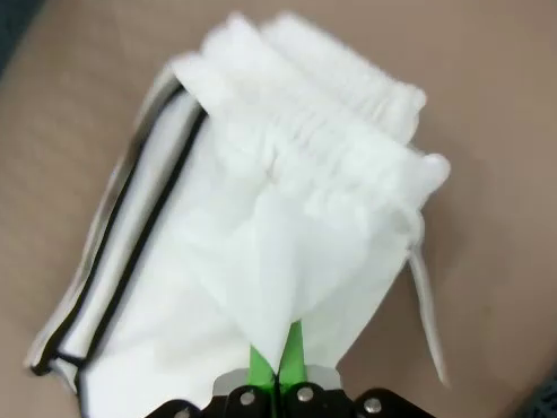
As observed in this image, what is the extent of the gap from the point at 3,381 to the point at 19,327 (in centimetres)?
6.6

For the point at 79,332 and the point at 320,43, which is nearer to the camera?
the point at 320,43

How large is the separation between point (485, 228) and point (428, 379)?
10.5 centimetres

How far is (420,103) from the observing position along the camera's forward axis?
19.8 centimetres

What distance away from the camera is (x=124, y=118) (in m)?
0.245

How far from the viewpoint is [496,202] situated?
0.227 m

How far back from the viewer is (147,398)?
21.5 centimetres

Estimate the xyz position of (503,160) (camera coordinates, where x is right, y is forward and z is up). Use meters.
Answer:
(0.136, 0.224, 0.031)

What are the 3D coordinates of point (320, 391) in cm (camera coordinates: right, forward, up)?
(1.1, 10.2, -4.9)

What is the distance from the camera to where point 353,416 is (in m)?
0.092

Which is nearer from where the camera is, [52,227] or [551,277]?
[551,277]

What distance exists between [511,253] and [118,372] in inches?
10.20

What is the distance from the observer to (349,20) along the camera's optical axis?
22.5 cm

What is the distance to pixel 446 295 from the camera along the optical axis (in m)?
0.235

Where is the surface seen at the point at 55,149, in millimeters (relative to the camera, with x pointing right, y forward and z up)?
(-152, 252, 43)

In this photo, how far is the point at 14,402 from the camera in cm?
27.8

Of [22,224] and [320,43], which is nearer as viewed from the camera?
[320,43]

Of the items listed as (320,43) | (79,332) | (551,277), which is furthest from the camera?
(79,332)

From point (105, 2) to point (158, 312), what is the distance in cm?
20.6

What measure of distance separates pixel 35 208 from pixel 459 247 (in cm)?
28.5

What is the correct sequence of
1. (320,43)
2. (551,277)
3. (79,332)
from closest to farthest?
(320,43) < (551,277) < (79,332)

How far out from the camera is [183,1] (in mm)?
233

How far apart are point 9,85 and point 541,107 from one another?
368mm
